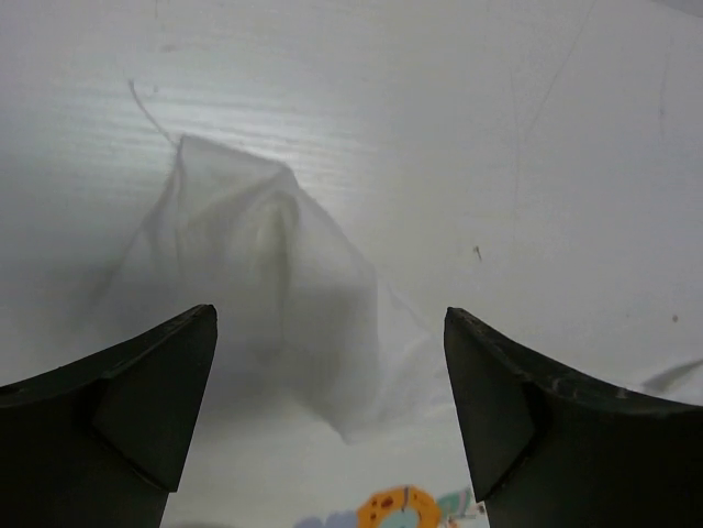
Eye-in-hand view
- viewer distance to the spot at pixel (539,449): 7.5 cm
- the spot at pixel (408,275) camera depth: 25.0 cm
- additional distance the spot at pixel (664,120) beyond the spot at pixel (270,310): 7.6 cm
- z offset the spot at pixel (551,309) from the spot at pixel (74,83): 11.5 cm
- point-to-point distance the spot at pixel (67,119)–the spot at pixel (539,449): 20.7 cm
